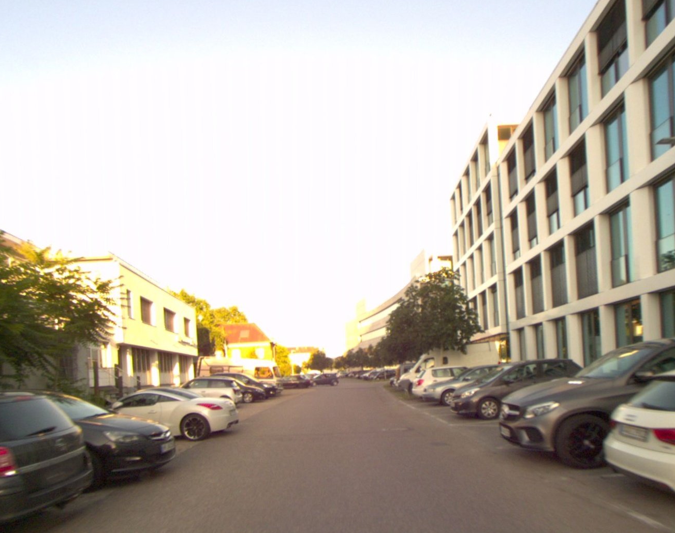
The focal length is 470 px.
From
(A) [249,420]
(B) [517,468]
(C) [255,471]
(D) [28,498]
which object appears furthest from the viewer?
(A) [249,420]

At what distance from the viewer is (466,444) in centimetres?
954

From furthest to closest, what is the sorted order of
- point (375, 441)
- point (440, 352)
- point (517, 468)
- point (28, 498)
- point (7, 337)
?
point (440, 352) → point (375, 441) → point (7, 337) → point (517, 468) → point (28, 498)

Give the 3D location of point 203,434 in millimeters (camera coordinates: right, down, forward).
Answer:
(-3210, 3977, 10618)

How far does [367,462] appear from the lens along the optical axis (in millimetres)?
7948

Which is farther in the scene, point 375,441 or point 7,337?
point 375,441

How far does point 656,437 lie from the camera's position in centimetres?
435

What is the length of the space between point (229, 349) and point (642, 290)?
53.8m

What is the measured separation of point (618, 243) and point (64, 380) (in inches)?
761

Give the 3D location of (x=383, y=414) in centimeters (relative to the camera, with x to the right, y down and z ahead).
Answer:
(169, 544, 1669)

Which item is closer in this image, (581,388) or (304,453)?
(581,388)

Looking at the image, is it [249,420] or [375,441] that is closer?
[375,441]

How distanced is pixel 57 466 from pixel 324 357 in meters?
63.8

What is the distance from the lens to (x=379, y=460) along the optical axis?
8138mm

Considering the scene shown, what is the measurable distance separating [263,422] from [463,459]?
28.6ft

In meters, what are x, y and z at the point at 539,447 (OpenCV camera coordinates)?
(2.88, 2.56, 6.34)

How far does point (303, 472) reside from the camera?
727 centimetres

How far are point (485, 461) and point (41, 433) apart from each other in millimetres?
6693

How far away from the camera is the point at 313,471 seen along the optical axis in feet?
24.1

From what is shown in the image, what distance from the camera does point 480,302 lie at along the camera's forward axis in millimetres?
36360

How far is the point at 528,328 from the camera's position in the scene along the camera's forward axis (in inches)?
1018

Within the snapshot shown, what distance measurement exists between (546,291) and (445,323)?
5256 millimetres

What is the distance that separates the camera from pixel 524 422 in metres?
6.65
